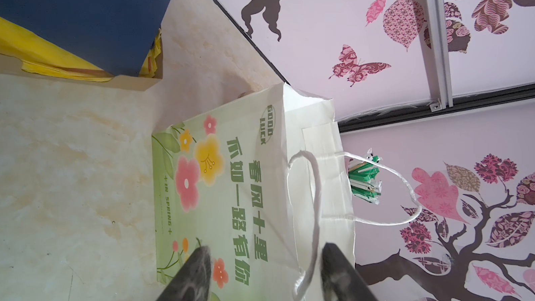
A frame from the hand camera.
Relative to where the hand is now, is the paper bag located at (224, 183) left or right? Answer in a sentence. To grasp the paper bag located at (224, 183), the jaws have to slide left.
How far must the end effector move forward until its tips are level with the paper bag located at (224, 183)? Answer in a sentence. The gripper's remaining advance to be level with the paper bag located at (224, 183) is 5.3 inches.
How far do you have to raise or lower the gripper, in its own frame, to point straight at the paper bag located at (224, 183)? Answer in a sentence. In the gripper's frame, the vertical correction needed to align with the paper bag located at (224, 183) is 2.8 inches down.
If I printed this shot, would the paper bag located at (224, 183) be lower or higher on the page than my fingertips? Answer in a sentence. The paper bag located at (224, 183) is higher in the shot.
